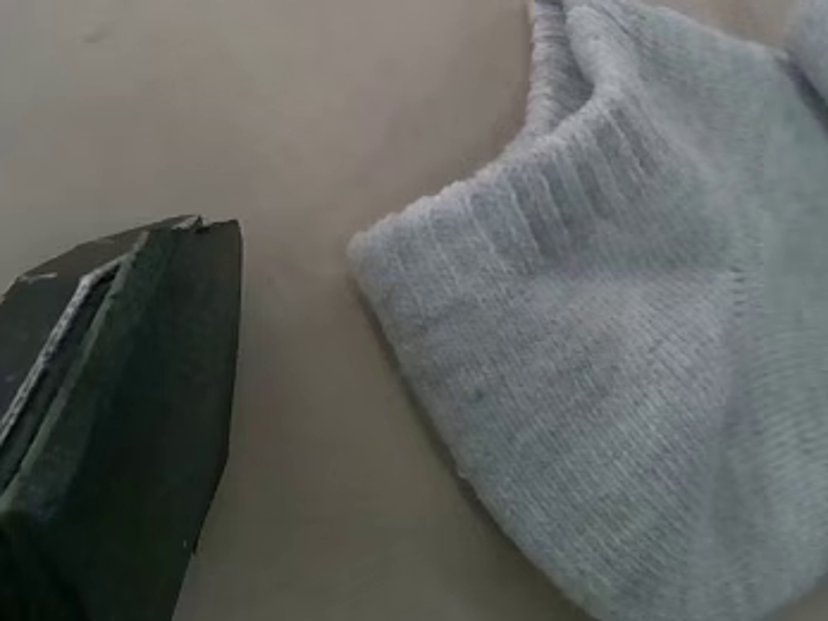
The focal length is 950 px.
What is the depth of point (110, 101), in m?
0.11
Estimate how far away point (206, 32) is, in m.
0.11
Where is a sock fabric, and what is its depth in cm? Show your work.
Location: (635, 316)
Endpoints: (530, 98), (811, 583)
Size in pixels = √((811 - 530)² + (583 - 98)²) = 561 px
Physical size ≈ 6.5 cm
Depth = focal length × physical size / size in pixels = 950 × 6.5 / 561 = 11.0 cm
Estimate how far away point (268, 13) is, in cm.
11.9
